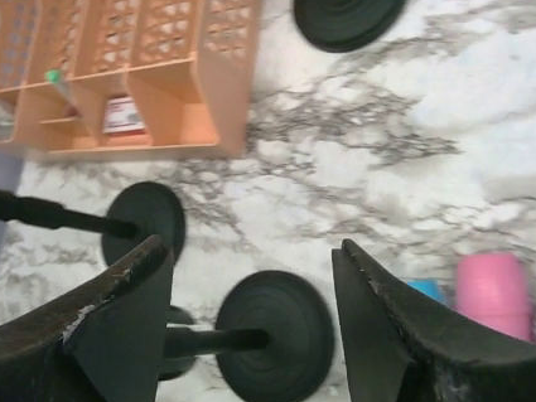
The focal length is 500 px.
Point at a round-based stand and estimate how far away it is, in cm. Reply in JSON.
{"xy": [339, 20], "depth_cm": 44.0}
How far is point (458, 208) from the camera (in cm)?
36.9
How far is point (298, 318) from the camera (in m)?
0.400
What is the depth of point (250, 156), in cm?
47.5
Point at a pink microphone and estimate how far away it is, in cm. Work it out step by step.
Location: (491, 281)
Endpoints: (457, 296), (527, 296)
Size in pixels = 527 - 457 = 70 px
Physical size ≈ 4.2 cm
Distance from the camera = focal length × physical size / size in pixels = 500 × 4.2 / 70 = 30.0 cm
